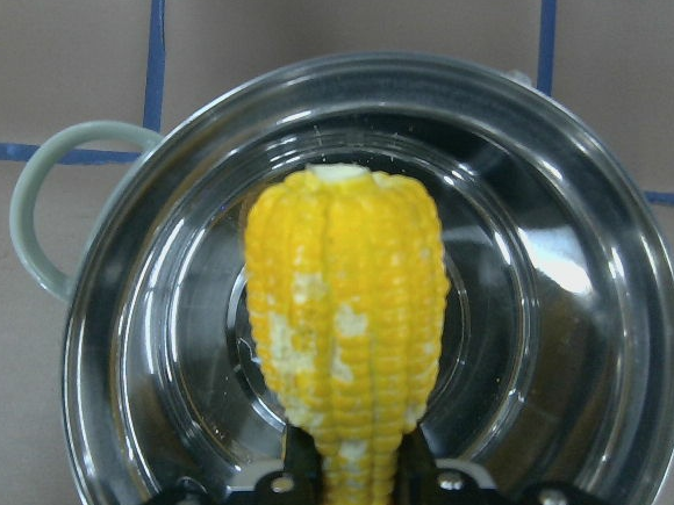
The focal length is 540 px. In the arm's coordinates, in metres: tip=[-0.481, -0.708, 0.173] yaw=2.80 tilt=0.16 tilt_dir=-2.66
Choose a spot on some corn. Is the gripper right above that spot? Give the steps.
Corn: pixel (349, 285)
Where the gripper would land: (349, 439)
Gap right in the image ~ -0.007 m
Gap up in the image ~ 0.049 m
Image right, in the arm's axes = (cos(yaw), sin(yaw)) = (cos(2.80), sin(2.80)) = (-0.942, 0.335)
Image up, in the arm's axes = (-sin(yaw), cos(yaw)) = (-0.335, -0.942)
Move = gap right * image right + gap up * image up = -0.007 * (-0.942, 0.335) + 0.049 * (-0.335, -0.942) = (-0.010, -0.049) m
Target = tip + move = (-0.481, -0.708) + (-0.010, -0.049) = (-0.491, -0.757) m
Length of the move = sqrt((-0.010)**2 + (-0.049)**2) = 0.050 m
Lined up (within 0.02 m)? 0.050 >= 0.02, so no
